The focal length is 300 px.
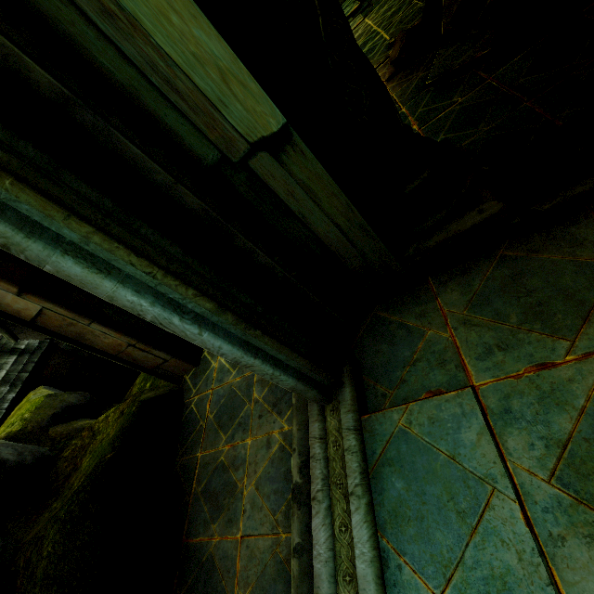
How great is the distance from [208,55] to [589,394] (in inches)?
102

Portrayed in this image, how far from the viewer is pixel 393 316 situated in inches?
104

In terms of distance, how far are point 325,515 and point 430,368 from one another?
1.27 metres

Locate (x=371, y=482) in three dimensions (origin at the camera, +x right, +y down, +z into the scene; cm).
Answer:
(50, 125, 201)

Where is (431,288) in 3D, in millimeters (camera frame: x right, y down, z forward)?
(1153, -76, 2553)

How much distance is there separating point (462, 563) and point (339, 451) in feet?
3.02

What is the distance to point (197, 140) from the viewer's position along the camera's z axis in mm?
1714

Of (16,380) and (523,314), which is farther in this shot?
(16,380)

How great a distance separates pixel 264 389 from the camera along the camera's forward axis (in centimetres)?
401

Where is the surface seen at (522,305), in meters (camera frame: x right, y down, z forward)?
(1.51, 0.06, 1.99)

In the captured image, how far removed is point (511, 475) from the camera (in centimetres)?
160

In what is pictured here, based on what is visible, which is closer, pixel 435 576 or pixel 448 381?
pixel 435 576

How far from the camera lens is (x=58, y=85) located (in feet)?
4.58

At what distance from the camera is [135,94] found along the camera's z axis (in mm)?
1542

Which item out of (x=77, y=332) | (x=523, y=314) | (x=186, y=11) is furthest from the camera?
(x=77, y=332)

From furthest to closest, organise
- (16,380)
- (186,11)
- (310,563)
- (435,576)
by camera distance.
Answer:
(16,380) > (310,563) > (435,576) > (186,11)

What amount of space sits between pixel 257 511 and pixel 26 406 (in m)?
7.67

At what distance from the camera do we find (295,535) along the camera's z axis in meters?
2.37

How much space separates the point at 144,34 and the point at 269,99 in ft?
2.02

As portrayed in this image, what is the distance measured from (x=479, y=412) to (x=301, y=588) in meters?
1.80

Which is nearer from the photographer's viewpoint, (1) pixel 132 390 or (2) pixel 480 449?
(2) pixel 480 449

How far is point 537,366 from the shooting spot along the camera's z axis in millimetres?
1770

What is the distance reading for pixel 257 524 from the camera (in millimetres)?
3020
